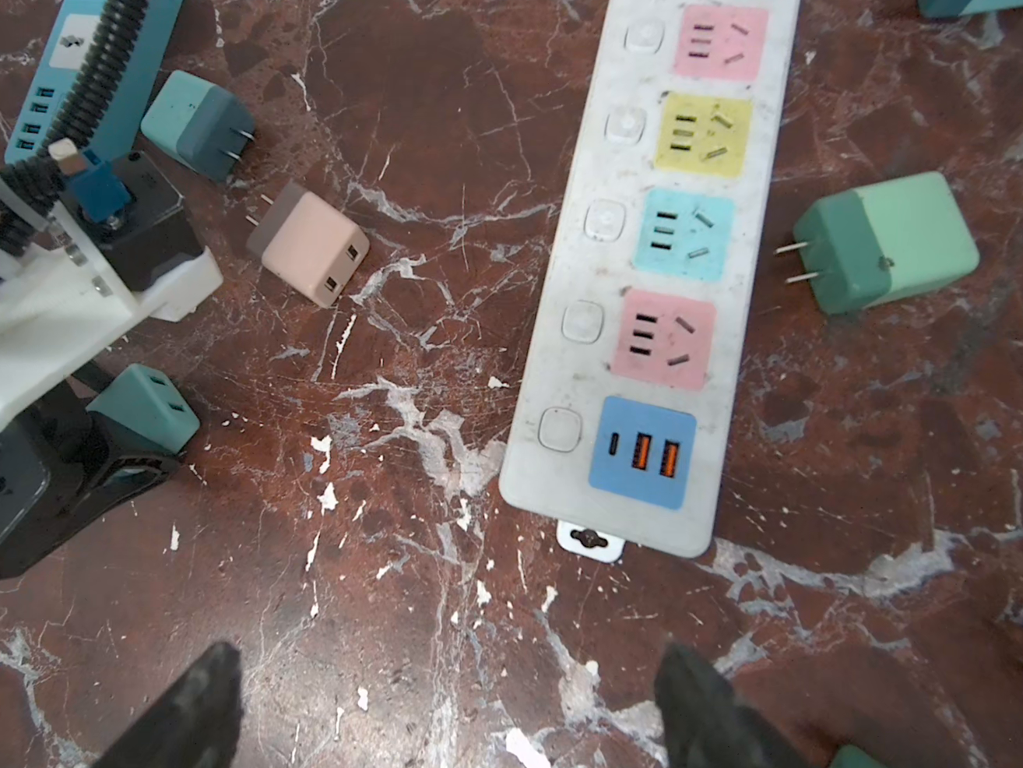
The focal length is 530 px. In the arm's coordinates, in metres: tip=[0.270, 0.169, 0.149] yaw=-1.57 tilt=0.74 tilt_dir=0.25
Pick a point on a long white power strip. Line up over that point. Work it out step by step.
Long white power strip: pixel (645, 220)
Going straight down, the gripper lands at: (508, 573)
Offset right in the image ≈ 0.064 m
Offset up in the image ≈ 0.133 m
Image right, in the arm's axes = (cos(yaw), sin(yaw)) = (cos(-1.57), sin(-1.57)) = (0.001, -1.000)
Image up, in the arm's axes = (-sin(yaw), cos(yaw)) = (1.000, 0.001)
Move = offset right × image right + offset up × image up = 0.064 × (0.001, -1.000) + 0.133 × (1.000, 0.001) = (0.133, -0.064) m
Goal = tip + move = (0.270, 0.169) + (0.133, -0.064) = (0.403, 0.105) m
Distance to move = √(0.133² + (-0.064)²) = 0.148 m
Lined up before moving (within 0.02 m)? 0.148 ≥ 0.02, so no
